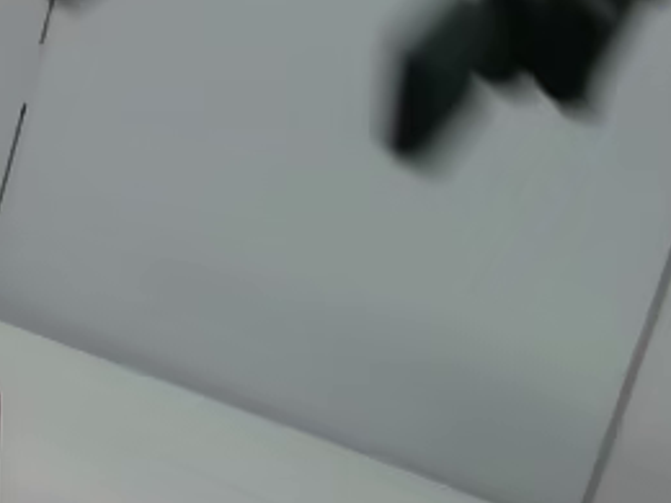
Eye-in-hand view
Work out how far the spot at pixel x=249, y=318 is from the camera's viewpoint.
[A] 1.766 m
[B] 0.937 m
B
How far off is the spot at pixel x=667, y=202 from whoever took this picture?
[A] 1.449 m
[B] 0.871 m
B
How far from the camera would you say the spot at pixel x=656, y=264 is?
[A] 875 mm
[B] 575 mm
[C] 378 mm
A
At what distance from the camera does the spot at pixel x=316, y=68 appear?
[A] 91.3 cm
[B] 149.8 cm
A
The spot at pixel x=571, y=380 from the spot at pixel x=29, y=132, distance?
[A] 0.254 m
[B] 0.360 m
B
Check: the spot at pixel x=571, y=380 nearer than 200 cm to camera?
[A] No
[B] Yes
B
